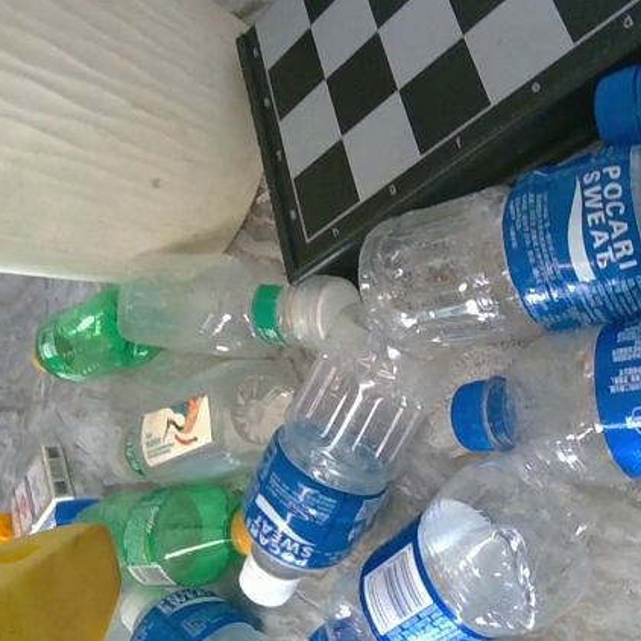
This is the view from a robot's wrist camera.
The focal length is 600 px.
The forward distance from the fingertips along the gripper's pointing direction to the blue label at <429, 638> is 84mm.
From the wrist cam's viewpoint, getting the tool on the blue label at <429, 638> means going down.
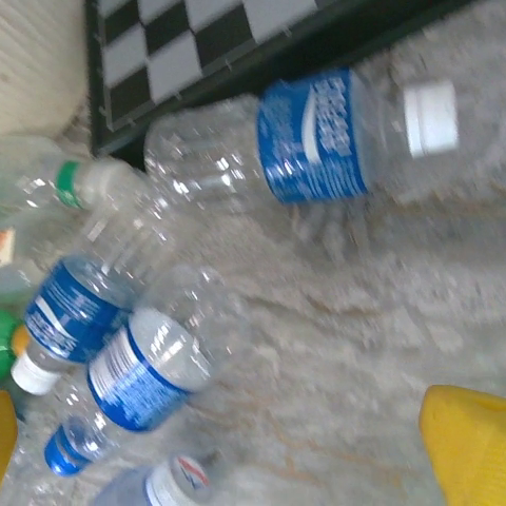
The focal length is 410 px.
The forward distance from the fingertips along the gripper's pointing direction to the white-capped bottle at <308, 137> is 127mm.
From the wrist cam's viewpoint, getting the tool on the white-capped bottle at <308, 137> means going up.
